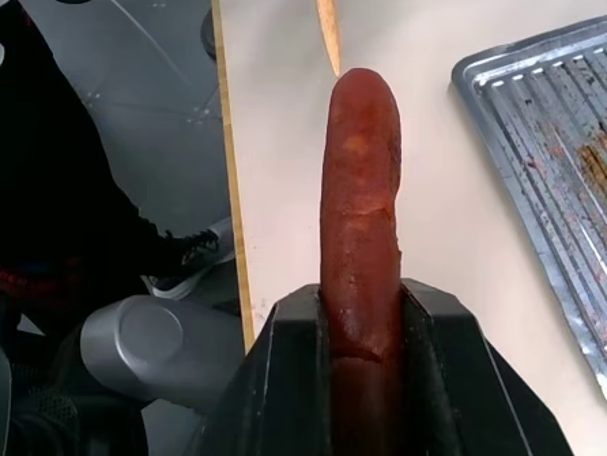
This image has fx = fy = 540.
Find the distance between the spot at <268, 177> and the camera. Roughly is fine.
0.34 m
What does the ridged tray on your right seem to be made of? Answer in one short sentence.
It seems to be made of metal.
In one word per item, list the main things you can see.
Sausage, skewer, tray, table, shoe, gripper, floor
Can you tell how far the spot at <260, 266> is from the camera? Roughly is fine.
0.31 m
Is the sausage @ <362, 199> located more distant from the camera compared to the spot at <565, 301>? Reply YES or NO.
NO
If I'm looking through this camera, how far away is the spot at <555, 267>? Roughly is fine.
0.25 m
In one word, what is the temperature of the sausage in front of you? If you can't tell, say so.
Unknown
